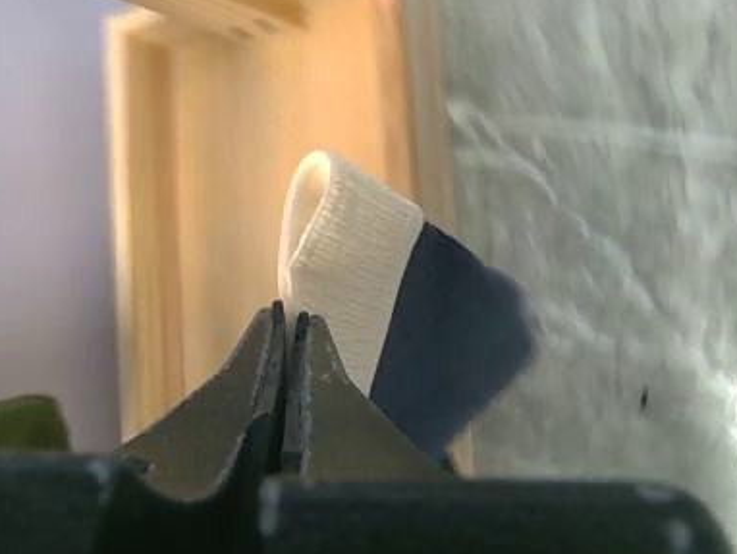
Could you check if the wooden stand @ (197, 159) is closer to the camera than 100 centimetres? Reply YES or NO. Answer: YES
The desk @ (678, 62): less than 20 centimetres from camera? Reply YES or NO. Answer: NO
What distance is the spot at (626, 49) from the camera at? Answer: Approximately 39.2 centimetres
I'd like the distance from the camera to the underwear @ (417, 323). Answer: Approximately 19.0 centimetres
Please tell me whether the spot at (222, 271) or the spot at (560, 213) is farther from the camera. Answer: The spot at (222, 271)
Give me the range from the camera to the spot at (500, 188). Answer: Approximately 42.9 centimetres
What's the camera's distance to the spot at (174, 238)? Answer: Approximately 54.9 centimetres
